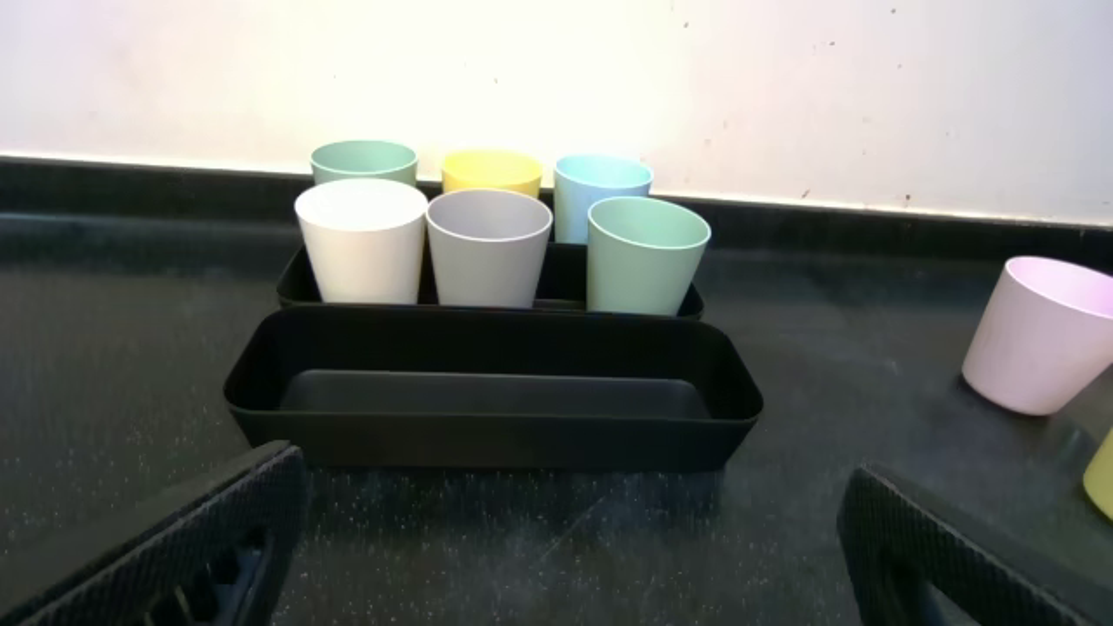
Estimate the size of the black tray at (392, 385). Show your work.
True size ~ 27.0 cm
Edge pixels: (227, 383), (759, 392)
Size in the image = sqrt((759 - 227)**2 + (392 - 383)**2) = 532 px
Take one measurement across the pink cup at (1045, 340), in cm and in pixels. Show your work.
True size ~ 10.3 cm
Edge pixels: (1018, 410), (1075, 267)
Size in the image = sqrt((1075 - 1018)**2 + (410 - 267)**2) = 154 px
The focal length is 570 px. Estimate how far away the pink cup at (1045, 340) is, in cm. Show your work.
Distance from the camera = focal length * true size / size in the image = 570 * 10.3 / 154 = 38.1 cm
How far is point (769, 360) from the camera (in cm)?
39.7
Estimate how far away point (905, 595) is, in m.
0.084
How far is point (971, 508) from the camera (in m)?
0.298
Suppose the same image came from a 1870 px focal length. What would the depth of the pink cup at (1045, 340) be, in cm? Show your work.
Distance from the camera = focal length * true size / size in the image = 1870 * 10.3 / 154 = 125.1 cm
